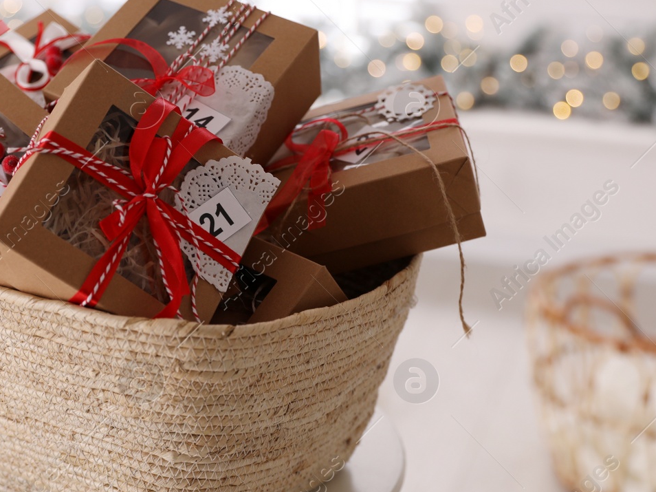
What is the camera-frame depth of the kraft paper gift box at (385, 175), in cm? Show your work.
Edge pixels: (259, 235), (475, 176)
Actual span parallel to the image plane ≈ 20.8 cm
Span in pixels = √((475 - 259)² + (235 - 176)²) = 224 px
Focal length ≈ 880 px
Depth = focal length × actual span / span in pixels = 880 × 20.8 / 224 = 81.7 cm
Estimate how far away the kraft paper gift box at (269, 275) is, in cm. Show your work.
Edge pixels: (220, 300), (346, 299)
Actual span parallel to the image plane ≈ 10.6 cm
Span in pixels = √((346 - 220)² + (300 - 299)²) = 126 px
Depth = focal length × actual span / span in pixels = 880 × 10.6 / 126 = 74.0 cm
